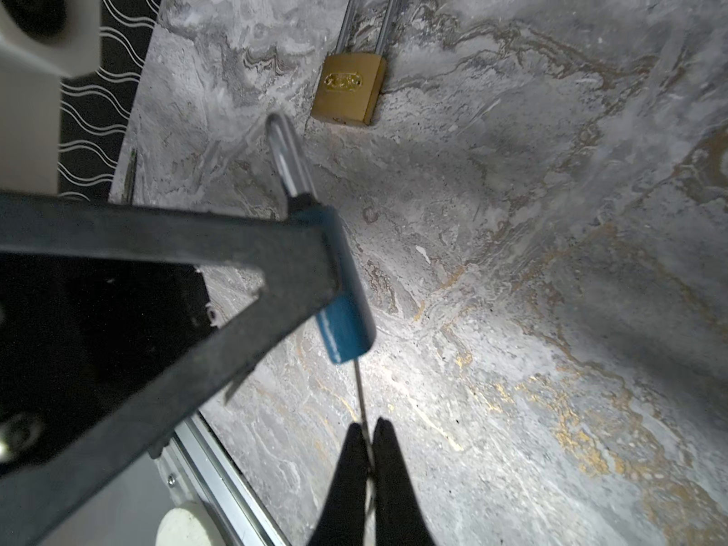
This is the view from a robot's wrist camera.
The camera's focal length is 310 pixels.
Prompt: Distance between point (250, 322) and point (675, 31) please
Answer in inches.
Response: 8.7in

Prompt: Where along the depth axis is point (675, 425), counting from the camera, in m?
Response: 0.135m

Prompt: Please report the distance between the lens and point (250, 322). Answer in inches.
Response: 2.5in

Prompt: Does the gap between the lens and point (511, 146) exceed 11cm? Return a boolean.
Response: True

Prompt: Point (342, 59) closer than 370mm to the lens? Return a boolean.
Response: True

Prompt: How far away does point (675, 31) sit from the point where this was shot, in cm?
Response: 14.0cm

